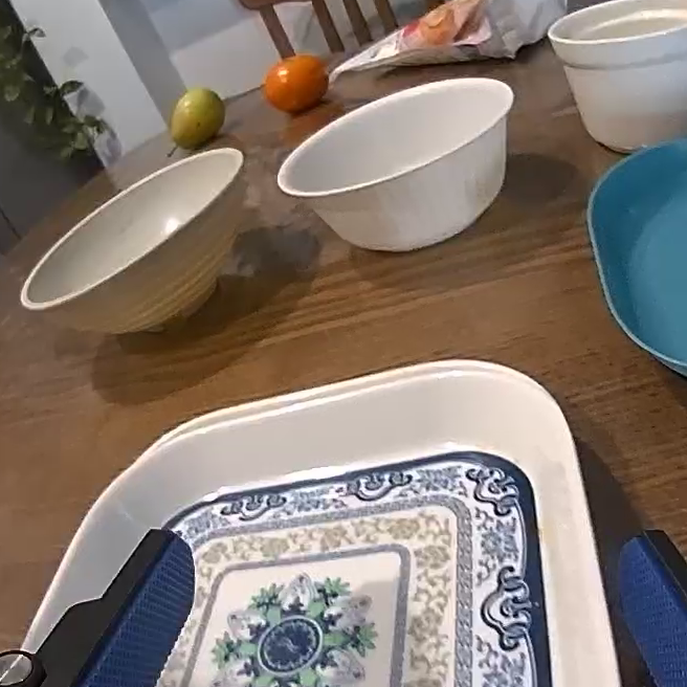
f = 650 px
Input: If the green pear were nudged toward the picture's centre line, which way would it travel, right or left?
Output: right
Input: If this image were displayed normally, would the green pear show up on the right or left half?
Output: left
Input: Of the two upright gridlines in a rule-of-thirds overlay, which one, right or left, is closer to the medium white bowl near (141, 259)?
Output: left
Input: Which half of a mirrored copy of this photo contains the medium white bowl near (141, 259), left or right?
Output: right
